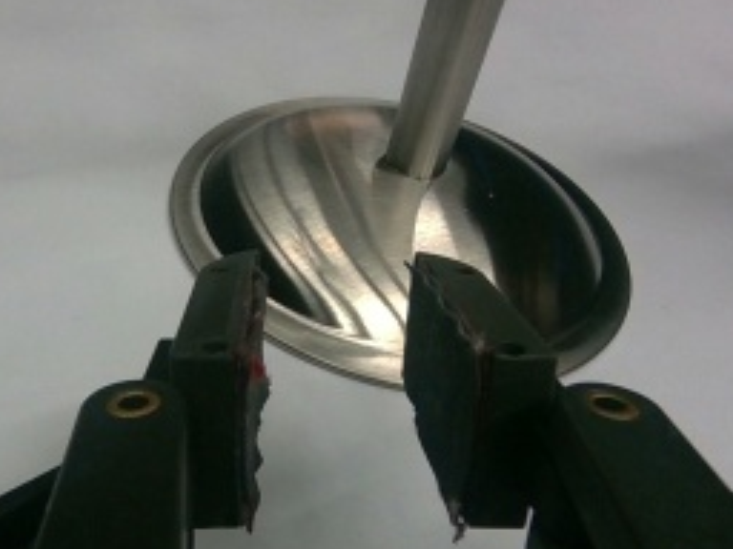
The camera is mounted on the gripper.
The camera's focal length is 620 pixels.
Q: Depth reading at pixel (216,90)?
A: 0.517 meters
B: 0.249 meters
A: B
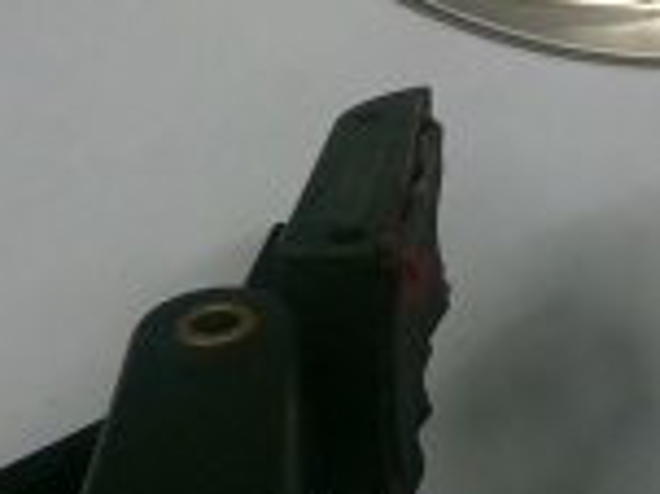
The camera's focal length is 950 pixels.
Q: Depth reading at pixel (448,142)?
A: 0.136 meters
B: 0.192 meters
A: A
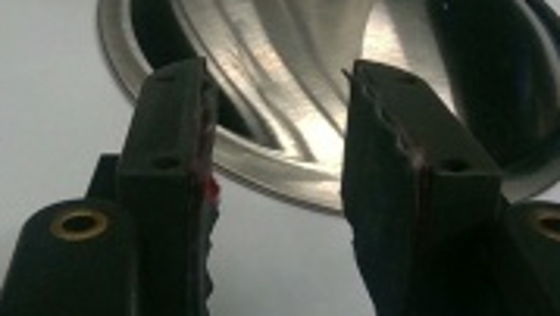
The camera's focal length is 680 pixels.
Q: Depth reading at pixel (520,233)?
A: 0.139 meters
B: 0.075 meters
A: B
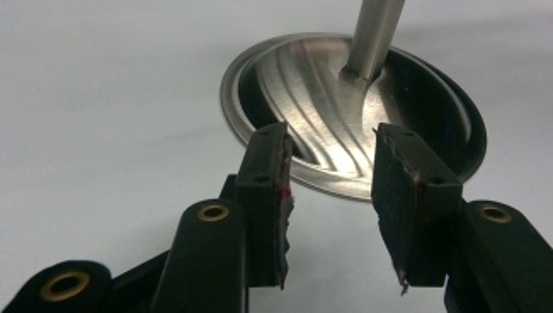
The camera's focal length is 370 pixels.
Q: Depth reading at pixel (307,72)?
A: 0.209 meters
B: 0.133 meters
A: A
